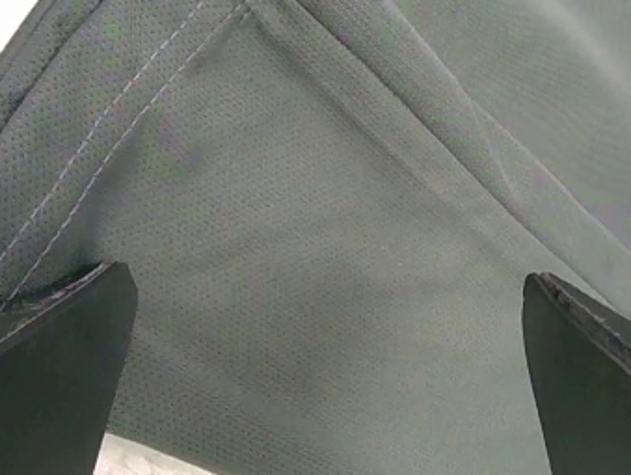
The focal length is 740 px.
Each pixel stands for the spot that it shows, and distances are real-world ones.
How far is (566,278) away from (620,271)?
3.0 cm

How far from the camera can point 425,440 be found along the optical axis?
0.696 ft

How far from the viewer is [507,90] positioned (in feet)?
0.71

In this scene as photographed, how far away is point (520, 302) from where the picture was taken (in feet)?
0.75

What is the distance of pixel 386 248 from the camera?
0.20m

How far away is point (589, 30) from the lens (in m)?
0.23

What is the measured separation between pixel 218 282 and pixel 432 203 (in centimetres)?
6.7

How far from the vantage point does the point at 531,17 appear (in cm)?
21.7

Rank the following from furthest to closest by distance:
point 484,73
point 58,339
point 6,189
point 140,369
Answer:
point 484,73
point 140,369
point 6,189
point 58,339

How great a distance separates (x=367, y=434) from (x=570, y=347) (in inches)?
3.74

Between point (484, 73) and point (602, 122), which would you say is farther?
point (602, 122)

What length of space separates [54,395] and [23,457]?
0.48 inches

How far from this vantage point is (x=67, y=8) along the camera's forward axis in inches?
5.71

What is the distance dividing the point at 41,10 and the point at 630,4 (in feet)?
0.65

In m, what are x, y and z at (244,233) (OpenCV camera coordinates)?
(-0.016, -0.001, 0.172)

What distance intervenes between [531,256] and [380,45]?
0.284 ft

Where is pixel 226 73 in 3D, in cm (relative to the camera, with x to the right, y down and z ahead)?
(-2.0, -3.7, 16.5)

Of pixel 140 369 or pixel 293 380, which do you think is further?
pixel 293 380

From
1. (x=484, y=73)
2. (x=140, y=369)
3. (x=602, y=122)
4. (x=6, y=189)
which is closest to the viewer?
(x=6, y=189)

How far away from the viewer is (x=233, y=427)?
17.7cm

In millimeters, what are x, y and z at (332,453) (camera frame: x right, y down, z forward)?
(5, 56, 194)

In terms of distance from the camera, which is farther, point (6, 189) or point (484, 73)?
point (484, 73)

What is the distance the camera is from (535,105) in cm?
22.3
